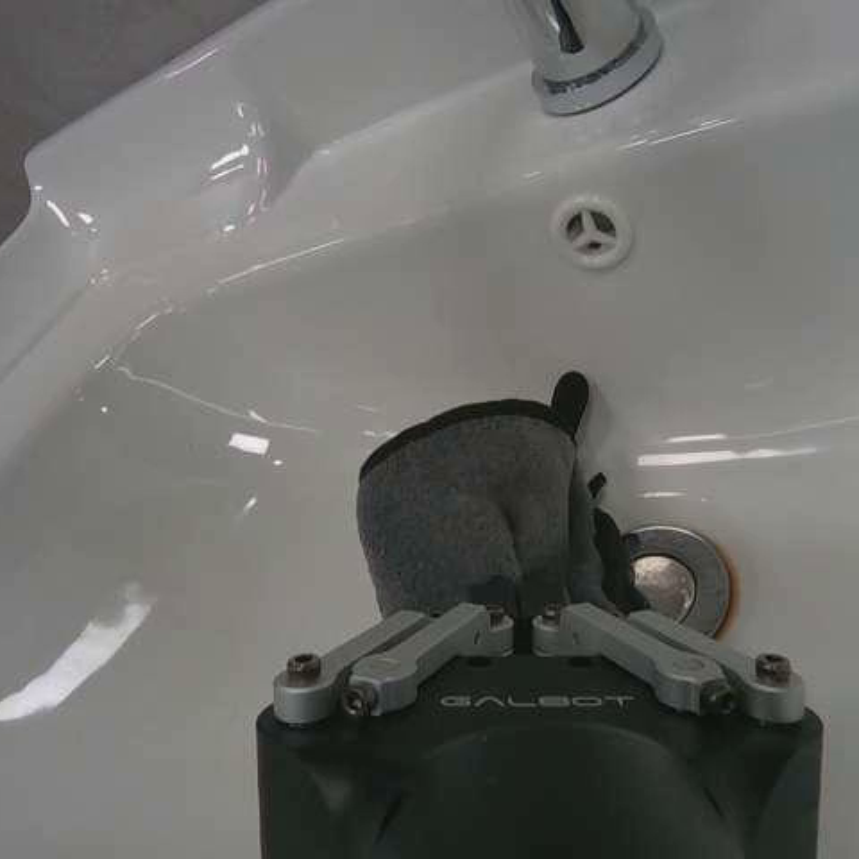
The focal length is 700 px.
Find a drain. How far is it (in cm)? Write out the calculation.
Pixel: (591, 233)
Edge pixels: (552, 232), (630, 232)
Size in the image = 630 − 552 = 78 px
Real size ≈ 2.9 cm
Distance from the camera = focal length × real size / size in the image = 700 × 2.9 / 78 = 26.0 cm
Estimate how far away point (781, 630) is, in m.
0.234
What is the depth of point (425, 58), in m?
0.321
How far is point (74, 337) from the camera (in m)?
0.396
